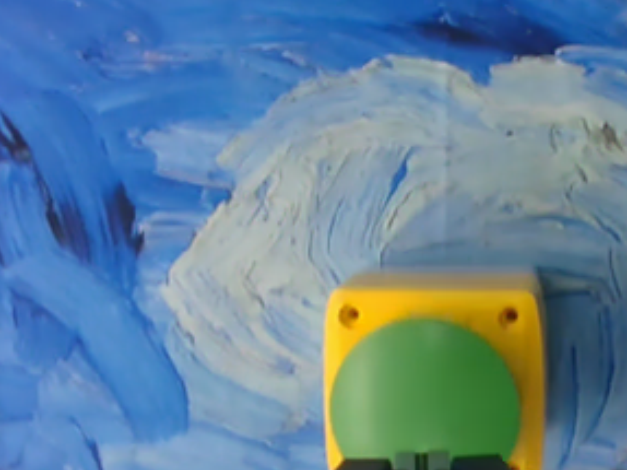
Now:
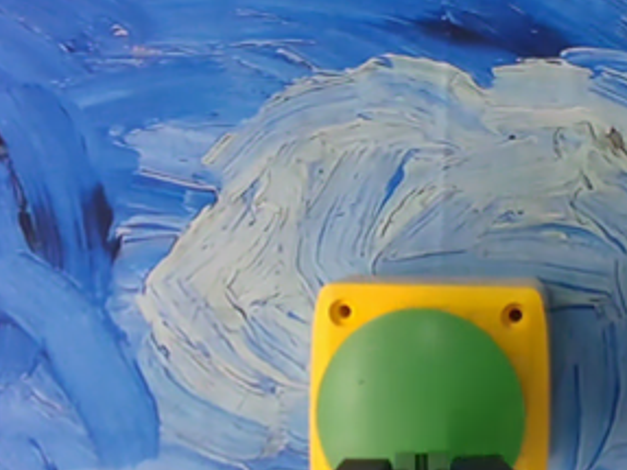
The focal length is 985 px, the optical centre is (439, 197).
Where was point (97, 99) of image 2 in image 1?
[113, 103]
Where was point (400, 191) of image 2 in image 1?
[404, 186]
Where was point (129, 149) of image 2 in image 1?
[147, 150]
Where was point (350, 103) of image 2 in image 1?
[354, 103]
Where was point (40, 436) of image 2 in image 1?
[79, 414]
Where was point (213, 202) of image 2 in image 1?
[227, 198]
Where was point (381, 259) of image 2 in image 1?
[388, 250]
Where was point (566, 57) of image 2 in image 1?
[561, 56]
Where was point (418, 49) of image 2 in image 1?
[418, 50]
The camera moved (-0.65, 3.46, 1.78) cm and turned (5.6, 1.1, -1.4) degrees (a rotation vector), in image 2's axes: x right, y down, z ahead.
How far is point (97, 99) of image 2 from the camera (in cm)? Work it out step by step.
Match in image 1: (113, 103)
Lens distortion: small
Without the rotation = (113, 103) rotated by (-5.6, -1.1, 1.4) degrees = (95, 191)
Shift in y = 191 - 99 = 92 px
Pixels from centre = 191 - 197 = -6 px
Depth = (focal length * move down - pixels from centre * move ahead) / shift = (985 * 3.46 - (-6) * 1.78) / 92 = (3408.1 - (-10.68)) / 92 = 3418.78 / 92 = 37.2 cm
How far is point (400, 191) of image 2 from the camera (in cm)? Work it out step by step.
Match in image 1: (404, 186)
Lens distortion: small
Without the rotation = (404, 186) rotated by (-5.6, -1.1, 1.4) degrees = (384, 281)
Shift in y = 281 - 191 = 90 px
Pixels from centre = 281 - 197 = 84 px
Depth = (focal length * move down - pixels from centre * move ahead) / shift = (985 * 3.46 - 84 * 1.78) / 90 = (3408.1 - 149.52) / 90 = 3258.58 / 90 = 36.2 cm
